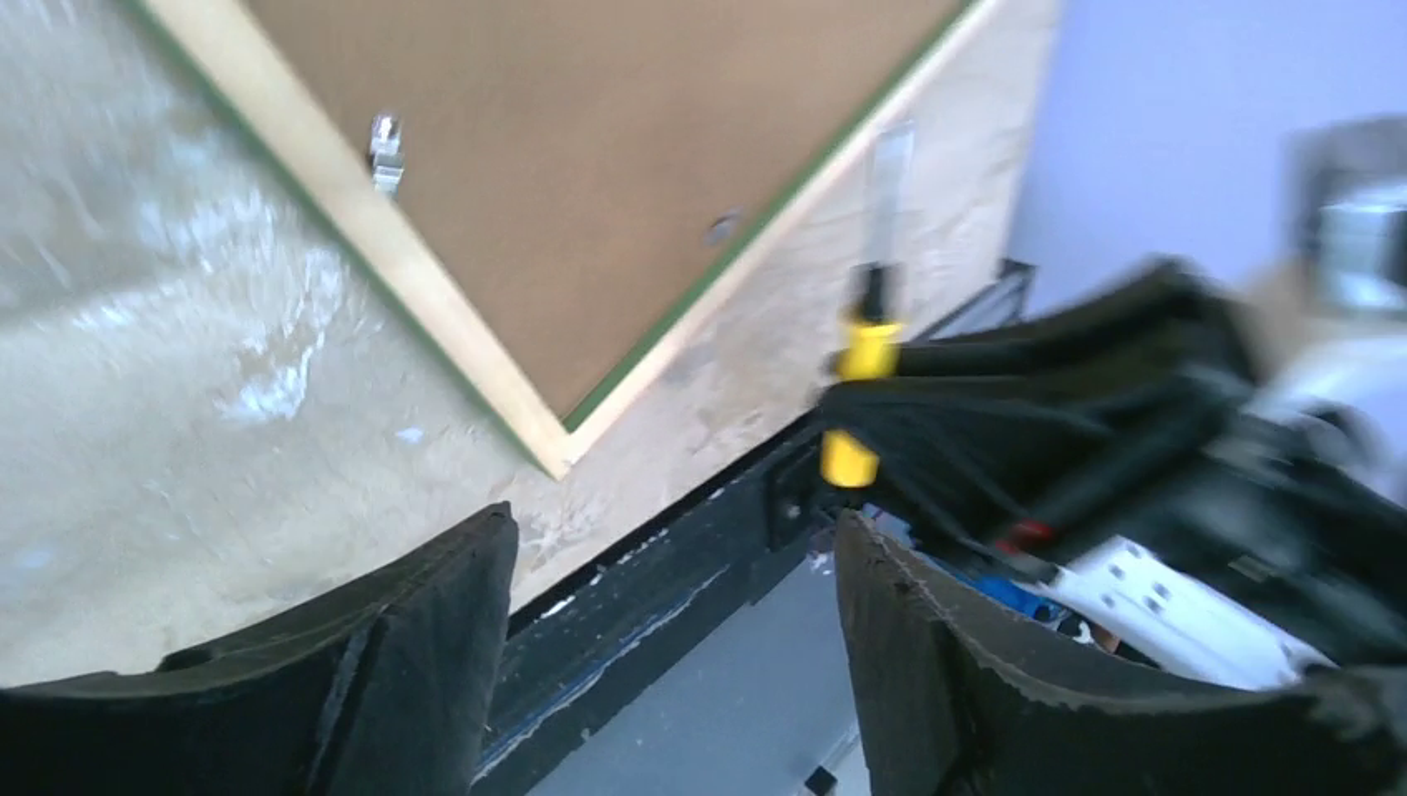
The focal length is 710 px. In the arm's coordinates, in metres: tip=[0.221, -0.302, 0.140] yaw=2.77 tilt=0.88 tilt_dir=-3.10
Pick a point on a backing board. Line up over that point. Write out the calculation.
Backing board: at (613, 120)
Going straight down, the gripper lands at: (384, 343)
Gap right in the image ≈ 0.085 m
Gap up in the image ≈ 0.058 m
Image right, in the arm's axes = (cos(yaw), sin(yaw)) = (cos(2.77), sin(2.77)) = (-0.932, 0.363)
Image up, in the arm's axes = (-sin(yaw), cos(yaw)) = (-0.363, -0.932)
Move = gap right × image right + gap up × image up = 0.085 × (-0.932, 0.363) + 0.058 × (-0.363, -0.932) = (-0.100, -0.023) m
New position = tip + move = (0.221, -0.302) + (-0.100, -0.023) = (0.121, -0.325) m
Distance to move = √((-0.100)² + (-0.023)²) = 0.103 m
Lined up before moving (within 0.02 m)? 0.103 ≥ 0.02, so no
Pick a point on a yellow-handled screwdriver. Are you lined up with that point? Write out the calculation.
Yellow-handled screwdriver: at (871, 324)
Going straight down, the gripper lands at: (384, 343)
Gap right in the image ≈ 0.116 m
Gap up in the image ≈ 0.000 m
Image right, in the arm's axes = (cos(yaw), sin(yaw)) = (cos(2.77), sin(2.77)) = (-0.932, 0.363)
Image up, in the arm's axes = (-sin(yaw), cos(yaw)) = (-0.363, -0.932)
Move = gap right × image right + gap up × image up = 0.116 × (-0.932, 0.363) + 0.000 × (-0.363, -0.932) = (-0.108, 0.042) m
New position = tip + move = (0.221, -0.302) + (-0.108, 0.042) = (0.113, -0.260) m
Distance to move = √((-0.108)² + 0.042²) = 0.116 m
Lined up (within 0.02 m)? 0.116 ≥ 0.02, so no
